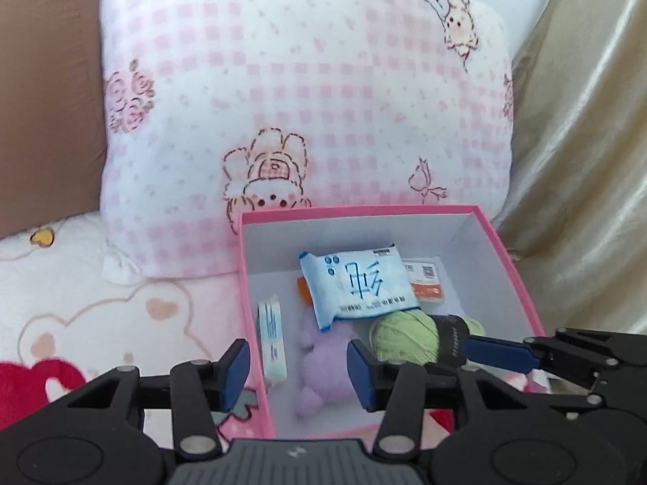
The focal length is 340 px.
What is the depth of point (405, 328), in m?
0.307
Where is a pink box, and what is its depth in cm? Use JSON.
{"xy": [454, 236], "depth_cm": 40.6}
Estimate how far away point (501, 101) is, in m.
0.406
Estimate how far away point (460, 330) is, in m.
0.305
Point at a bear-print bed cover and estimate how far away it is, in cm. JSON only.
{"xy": [26, 318], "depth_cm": 30.1}
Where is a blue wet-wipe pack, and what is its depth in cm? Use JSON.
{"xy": [361, 283], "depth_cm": 34.2}
